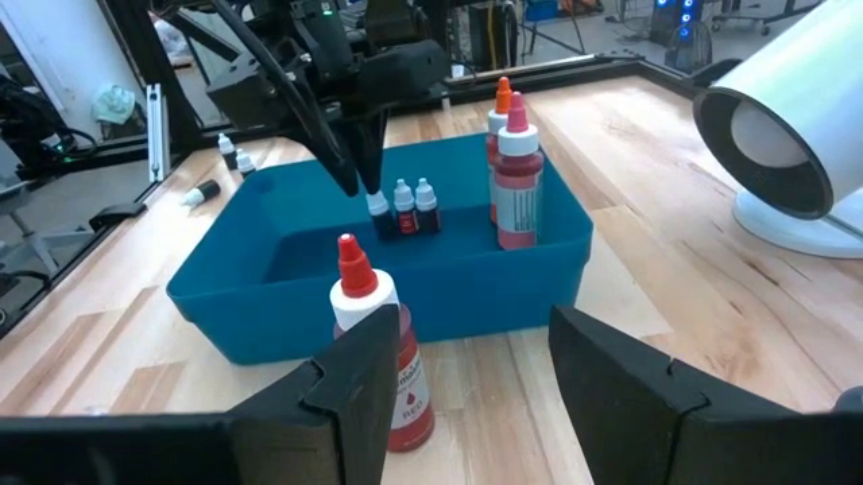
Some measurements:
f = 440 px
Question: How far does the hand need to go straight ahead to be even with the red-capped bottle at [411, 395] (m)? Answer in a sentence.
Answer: The red-capped bottle at [411, 395] lies ahead of the gripper tips, along the gripper axis, by 0.072 m.

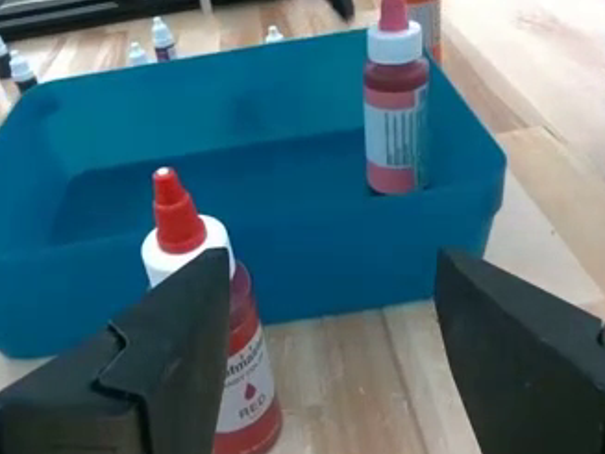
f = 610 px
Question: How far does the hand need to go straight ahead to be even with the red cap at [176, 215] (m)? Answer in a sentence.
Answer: The red cap at [176, 215] lies ahead of the gripper tips, along the gripper axis, by 0.057 m.

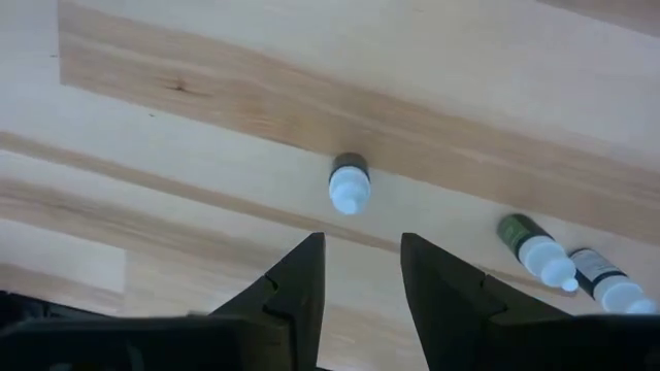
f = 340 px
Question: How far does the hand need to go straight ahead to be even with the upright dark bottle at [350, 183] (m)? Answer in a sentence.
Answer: The upright dark bottle at [350, 183] lies ahead of the gripper tips, along the gripper axis, by 0.041 m.

